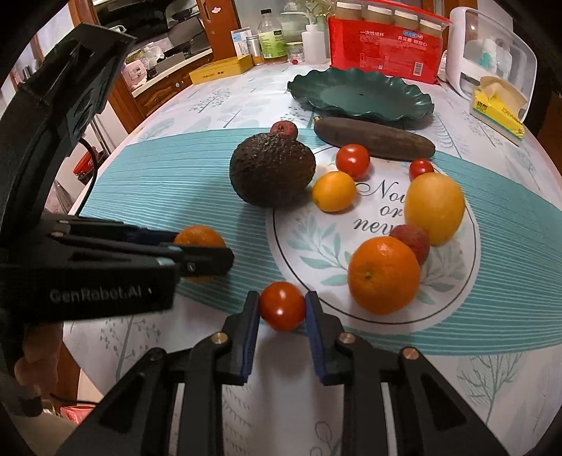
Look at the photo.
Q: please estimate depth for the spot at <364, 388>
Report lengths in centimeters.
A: Roughly 5.0 cm.
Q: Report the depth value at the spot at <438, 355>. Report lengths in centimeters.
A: 10.1 cm or so.
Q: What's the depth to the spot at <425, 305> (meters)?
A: That's 0.121 m.
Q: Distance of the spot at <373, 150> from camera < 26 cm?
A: Yes
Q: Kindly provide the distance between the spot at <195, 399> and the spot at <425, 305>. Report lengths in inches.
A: Around 5.8 in, point to point.
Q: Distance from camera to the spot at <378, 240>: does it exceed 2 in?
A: Yes
